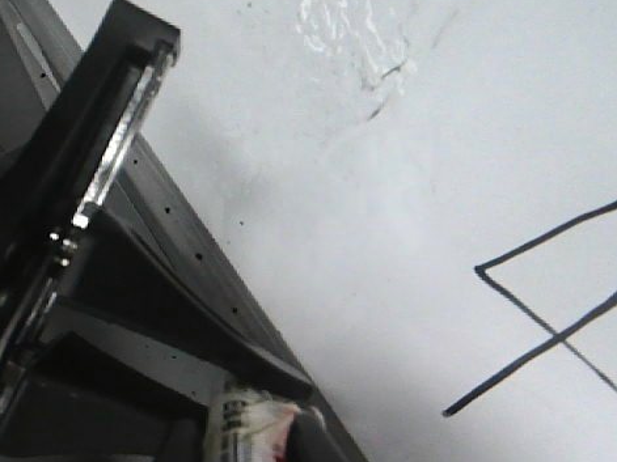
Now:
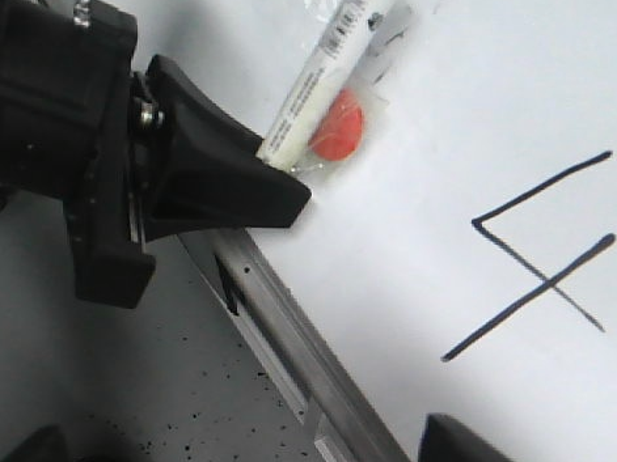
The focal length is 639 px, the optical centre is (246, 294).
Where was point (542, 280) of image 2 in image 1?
[551, 334]
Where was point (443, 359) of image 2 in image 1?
[444, 413]
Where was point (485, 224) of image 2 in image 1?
[489, 272]
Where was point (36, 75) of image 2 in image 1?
moved
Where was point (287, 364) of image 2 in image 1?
hidden
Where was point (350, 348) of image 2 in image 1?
[344, 397]
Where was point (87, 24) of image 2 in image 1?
moved
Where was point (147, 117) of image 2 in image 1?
moved
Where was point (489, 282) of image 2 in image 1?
[493, 333]
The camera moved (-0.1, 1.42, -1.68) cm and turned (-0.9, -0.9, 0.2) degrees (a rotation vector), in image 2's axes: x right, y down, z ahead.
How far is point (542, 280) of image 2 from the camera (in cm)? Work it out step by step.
Match in image 1: (551, 334)
Lens distortion: small
With the camera's turn undone = (551, 334) rotated by (0.9, 0.9, -0.2) degrees = (563, 323)
Shift in y = 323 - 280 = 43 px
Pixels from centre = 323 - 294 = 29 px
Depth = (focal length · move down - pixels from centre · move ahead) / shift = (639 · 1.42 - 29 · (-1.68)) / 43 = (907.38 - (-48.72)) / 43 = 956.1 / 43 = 22.2 cm
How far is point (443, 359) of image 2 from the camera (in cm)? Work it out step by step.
Match in image 1: (444, 413)
Lens distortion: small
With the camera's turn undone = (444, 413) rotated by (0.9, 0.9, -0.2) degrees = (455, 403)
Shift in y = 403 - 359 = 44 px
Pixels from centre = 403 - 294 = 109 px
Depth = (focal length · move down - pixels from centre · move ahead) / shift = (639 · 1.42 - 109 · (-1.68)) / 44 = (907.38 - (-183.12)) / 44 = 1090.5 / 44 = 24.8 cm
